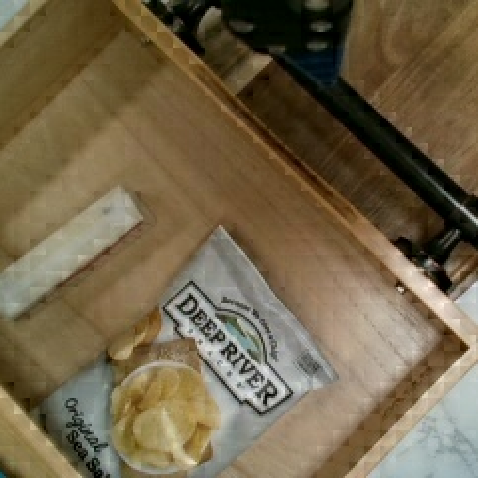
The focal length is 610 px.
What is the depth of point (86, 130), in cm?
46.6
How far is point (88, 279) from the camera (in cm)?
45.6
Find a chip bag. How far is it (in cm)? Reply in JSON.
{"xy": [210, 379], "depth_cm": 40.3}
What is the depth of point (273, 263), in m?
0.443
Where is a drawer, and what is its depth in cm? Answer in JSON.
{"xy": [200, 188], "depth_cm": 45.4}
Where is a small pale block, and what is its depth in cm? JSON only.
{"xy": [64, 251], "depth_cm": 42.1}
